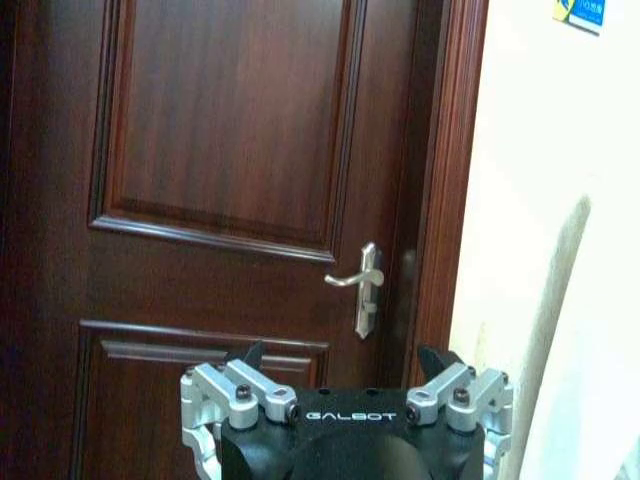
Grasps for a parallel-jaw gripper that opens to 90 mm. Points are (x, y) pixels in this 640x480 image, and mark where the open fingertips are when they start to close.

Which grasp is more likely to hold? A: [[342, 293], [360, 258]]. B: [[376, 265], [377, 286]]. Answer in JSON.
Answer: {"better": "A", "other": "off_balance"}

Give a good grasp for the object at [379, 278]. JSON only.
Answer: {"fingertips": [[350, 264], [350, 288]]}

